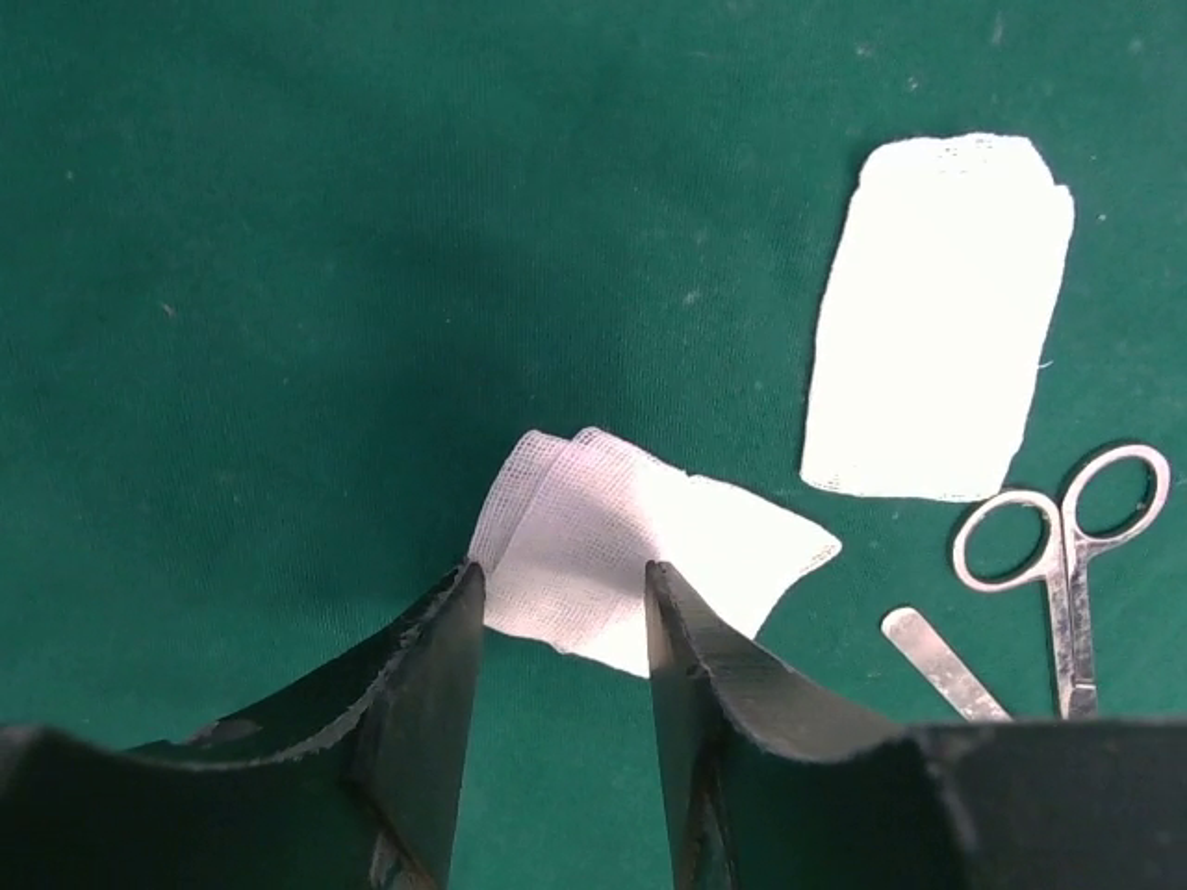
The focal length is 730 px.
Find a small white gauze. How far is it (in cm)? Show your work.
Position in the image: (946, 277)
Endpoints: (891, 496), (980, 134)
Size in the image = √((980 − 891)² + (496 − 134)²) = 373 px
True size ≈ 7.2 cm
Depth = focal length × true size ÷ size in the image = 730 × 7.2 ÷ 373 = 14.1 cm
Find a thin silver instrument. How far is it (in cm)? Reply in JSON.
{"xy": [1061, 560], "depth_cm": 17.4}
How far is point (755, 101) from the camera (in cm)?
11.5
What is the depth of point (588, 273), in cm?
12.4
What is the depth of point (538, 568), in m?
0.151
